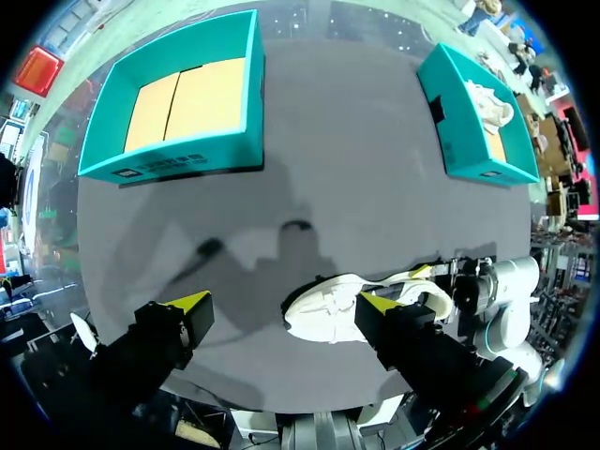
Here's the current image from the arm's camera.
Of the surface at [361, 322] and the surface at [173, 167], which sits deeper in the scene?
a. the surface at [361, 322]
b. the surface at [173, 167]

b.

If you measured straight from the surface at [173, 167] to the surface at [331, 322] with a ruler, what would you get?
a. 11.7 cm
b. 36.5 cm
c. 20.7 cm

b.

The surface at [331, 322] and the surface at [395, 102]: which of them is farther from the lens?
a. the surface at [395, 102]
b. the surface at [331, 322]

a.

the depth at the surface at [413, 299]?
a. 19.8 cm
b. 46.8 cm
c. 30.5 cm
d. 12.9 cm

c.

